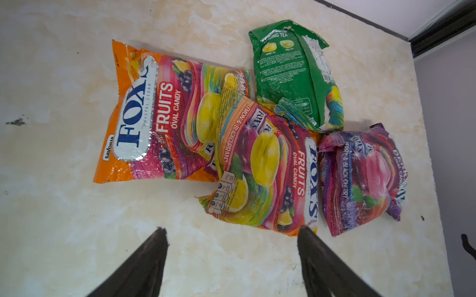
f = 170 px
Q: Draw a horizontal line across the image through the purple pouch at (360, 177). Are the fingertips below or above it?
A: below
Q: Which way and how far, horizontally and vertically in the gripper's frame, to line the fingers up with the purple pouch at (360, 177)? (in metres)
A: 0.147 metres right, then 0.031 metres down
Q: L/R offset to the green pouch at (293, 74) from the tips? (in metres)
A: 0.075 metres right
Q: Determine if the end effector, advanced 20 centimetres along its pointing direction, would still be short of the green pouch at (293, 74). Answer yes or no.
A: no
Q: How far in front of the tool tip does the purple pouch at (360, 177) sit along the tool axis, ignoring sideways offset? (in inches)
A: around 3.7 inches
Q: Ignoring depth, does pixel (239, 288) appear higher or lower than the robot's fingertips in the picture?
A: lower
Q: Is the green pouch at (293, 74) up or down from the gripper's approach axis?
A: up
